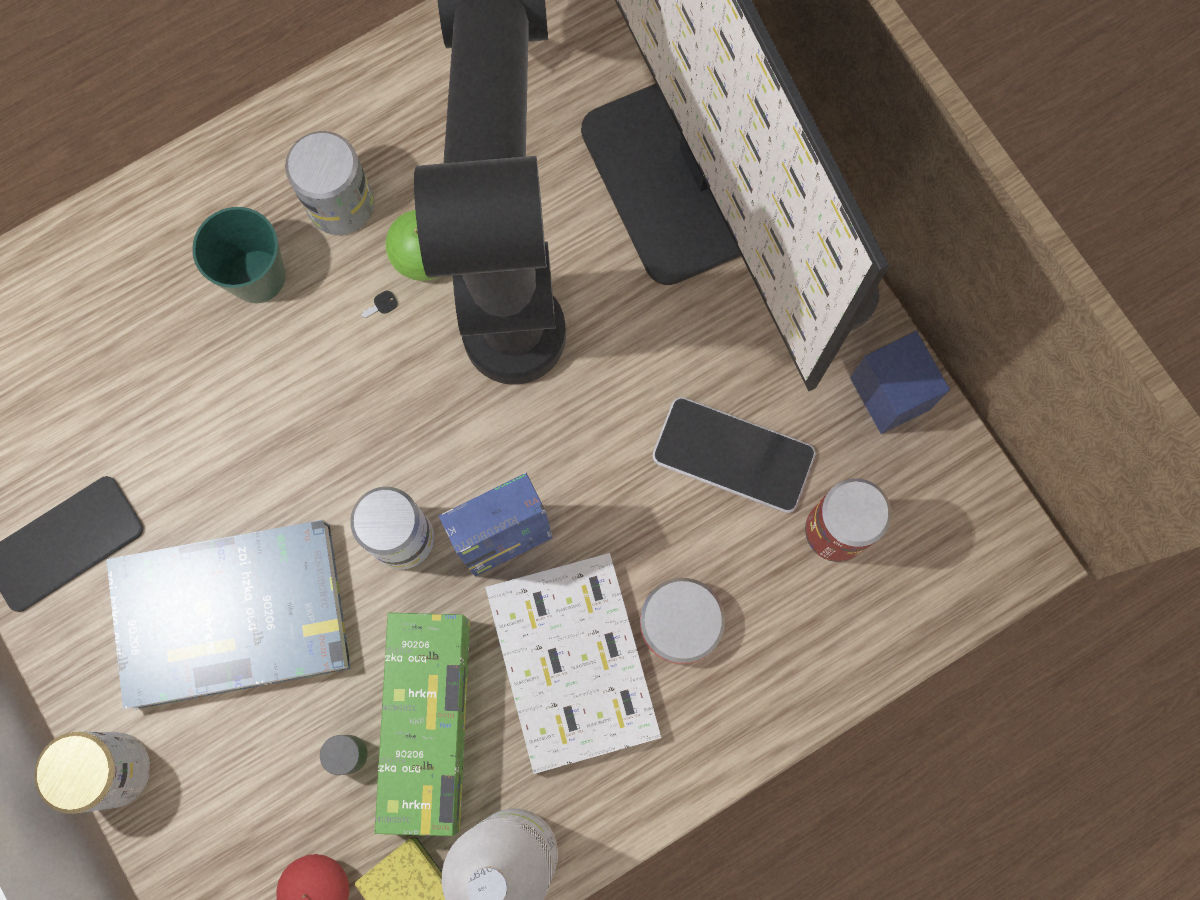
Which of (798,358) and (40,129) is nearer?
(798,358)

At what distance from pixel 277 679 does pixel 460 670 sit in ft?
0.62

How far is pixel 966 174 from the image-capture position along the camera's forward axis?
1180 millimetres

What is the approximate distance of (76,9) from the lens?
2388mm

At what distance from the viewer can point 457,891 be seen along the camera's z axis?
108.2 cm

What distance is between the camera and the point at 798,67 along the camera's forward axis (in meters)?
1.38

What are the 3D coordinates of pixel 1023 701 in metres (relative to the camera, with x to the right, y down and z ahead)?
(0.668, 0.397, 2.133)

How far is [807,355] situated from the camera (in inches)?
50.92

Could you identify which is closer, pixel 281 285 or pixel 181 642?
pixel 181 642

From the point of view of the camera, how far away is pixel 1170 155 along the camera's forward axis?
2.32m

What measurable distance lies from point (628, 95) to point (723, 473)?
437 mm

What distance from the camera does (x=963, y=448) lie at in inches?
56.02

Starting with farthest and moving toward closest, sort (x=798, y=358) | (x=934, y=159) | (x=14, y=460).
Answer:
1. (x=14, y=460)
2. (x=798, y=358)
3. (x=934, y=159)

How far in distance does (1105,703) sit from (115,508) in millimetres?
1528

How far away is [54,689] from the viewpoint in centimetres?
137.4

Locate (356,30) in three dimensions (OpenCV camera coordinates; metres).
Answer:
(-0.428, -0.738, 2.378)

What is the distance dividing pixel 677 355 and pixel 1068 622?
1045 mm

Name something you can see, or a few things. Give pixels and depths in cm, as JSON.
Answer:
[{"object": "can", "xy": [330, 182], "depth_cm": 137.0}]
